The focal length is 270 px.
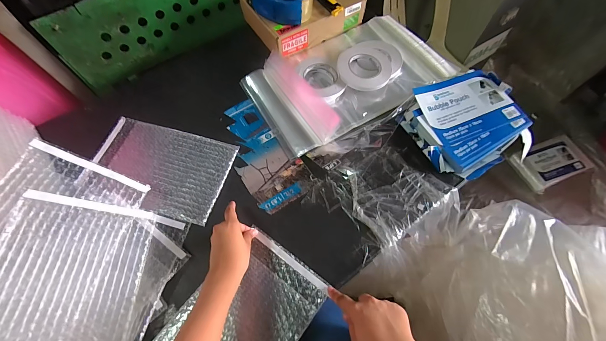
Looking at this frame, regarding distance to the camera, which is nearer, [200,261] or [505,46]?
[200,261]

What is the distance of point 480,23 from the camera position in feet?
3.285

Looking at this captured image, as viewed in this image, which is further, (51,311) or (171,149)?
(171,149)

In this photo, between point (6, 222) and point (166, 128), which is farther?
point (166, 128)

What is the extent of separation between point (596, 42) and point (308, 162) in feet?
4.967

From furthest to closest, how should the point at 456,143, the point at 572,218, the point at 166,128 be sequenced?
the point at 572,218
the point at 166,128
the point at 456,143

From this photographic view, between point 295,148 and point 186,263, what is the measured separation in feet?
1.027

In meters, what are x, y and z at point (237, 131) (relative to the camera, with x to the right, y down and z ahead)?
(-0.150, -0.088, 0.626)

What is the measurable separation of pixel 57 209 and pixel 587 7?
190.4 cm

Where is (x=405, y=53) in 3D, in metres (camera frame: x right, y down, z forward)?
(0.260, -0.297, 0.706)

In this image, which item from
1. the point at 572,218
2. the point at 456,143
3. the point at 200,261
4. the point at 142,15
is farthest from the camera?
the point at 572,218

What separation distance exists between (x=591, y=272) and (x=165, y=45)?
1.095 m

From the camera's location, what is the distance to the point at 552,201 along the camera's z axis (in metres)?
1.270

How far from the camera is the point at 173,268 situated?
48.4 cm

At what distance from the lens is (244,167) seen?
1.917ft

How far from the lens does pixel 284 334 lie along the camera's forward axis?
0.439 metres

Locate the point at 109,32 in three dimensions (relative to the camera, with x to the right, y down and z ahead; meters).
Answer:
(-0.500, -0.356, 0.704)

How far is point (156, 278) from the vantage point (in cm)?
47.0

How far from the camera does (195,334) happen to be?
1.077 ft

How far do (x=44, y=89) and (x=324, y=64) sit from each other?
0.765 m

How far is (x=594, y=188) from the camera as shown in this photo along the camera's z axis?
1.272 metres

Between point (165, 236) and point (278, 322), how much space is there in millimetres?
248

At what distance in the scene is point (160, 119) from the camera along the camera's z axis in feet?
2.090
